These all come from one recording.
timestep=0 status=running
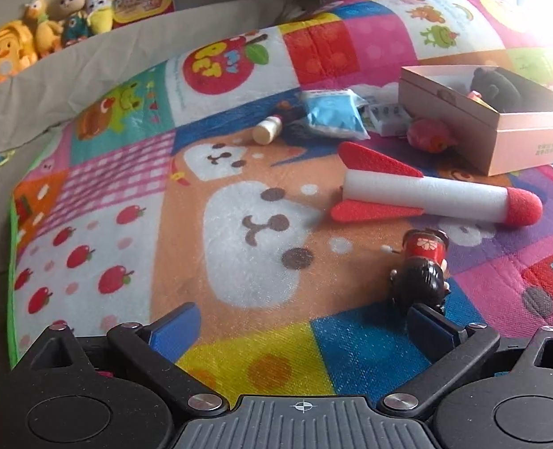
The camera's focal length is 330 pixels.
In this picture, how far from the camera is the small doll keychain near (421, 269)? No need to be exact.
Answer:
around 15 cm
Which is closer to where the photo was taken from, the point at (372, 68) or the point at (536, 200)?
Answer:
the point at (536, 200)
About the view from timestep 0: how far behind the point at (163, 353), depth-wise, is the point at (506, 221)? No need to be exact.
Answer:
around 11 cm
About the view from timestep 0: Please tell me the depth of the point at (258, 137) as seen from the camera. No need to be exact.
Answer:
around 39 cm
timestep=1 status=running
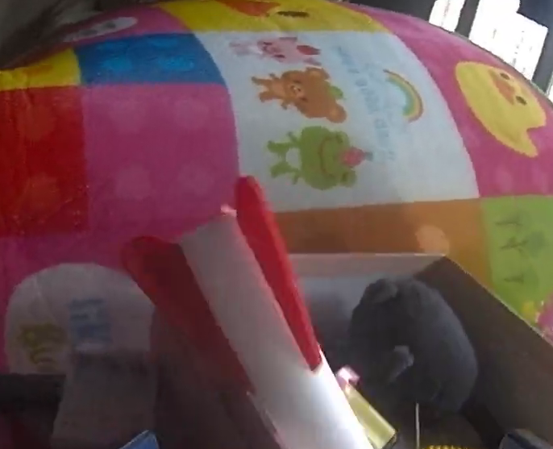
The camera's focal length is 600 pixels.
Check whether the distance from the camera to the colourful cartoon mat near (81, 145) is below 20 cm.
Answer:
no
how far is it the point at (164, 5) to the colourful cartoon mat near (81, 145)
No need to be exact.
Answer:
around 29 cm
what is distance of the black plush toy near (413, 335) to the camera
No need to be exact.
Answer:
around 31 cm
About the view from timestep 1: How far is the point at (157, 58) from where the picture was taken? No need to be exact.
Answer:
around 42 cm
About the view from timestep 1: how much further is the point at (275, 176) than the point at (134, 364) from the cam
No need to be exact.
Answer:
around 10 cm
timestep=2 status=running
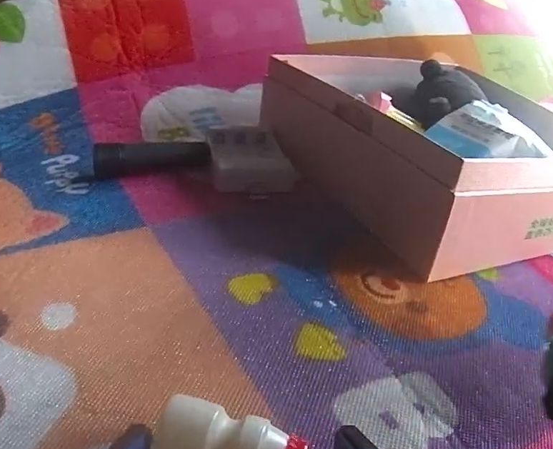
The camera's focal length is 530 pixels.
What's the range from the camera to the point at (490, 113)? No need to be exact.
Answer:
around 34 cm
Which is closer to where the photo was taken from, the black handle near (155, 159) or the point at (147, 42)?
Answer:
the black handle near (155, 159)
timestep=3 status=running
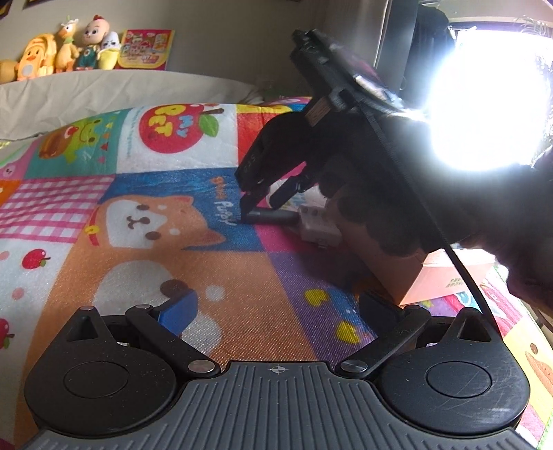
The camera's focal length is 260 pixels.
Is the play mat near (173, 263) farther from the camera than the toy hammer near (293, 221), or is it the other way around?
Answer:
the toy hammer
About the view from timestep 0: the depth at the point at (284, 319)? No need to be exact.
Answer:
around 19 cm
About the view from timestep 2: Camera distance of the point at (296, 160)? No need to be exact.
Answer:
around 36 cm
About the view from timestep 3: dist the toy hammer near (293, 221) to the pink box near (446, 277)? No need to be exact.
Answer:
around 20 cm
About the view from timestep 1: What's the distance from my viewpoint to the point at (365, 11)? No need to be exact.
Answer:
around 62 cm
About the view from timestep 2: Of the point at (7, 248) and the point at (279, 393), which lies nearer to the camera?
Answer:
the point at (279, 393)
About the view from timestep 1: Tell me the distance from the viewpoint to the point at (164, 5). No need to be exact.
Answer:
around 60 cm
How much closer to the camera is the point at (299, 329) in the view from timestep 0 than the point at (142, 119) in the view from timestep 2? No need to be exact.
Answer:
22 cm
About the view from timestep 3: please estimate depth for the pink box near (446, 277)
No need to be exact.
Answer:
around 24 cm
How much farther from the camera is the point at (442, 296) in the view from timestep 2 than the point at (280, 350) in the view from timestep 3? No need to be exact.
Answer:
10 cm
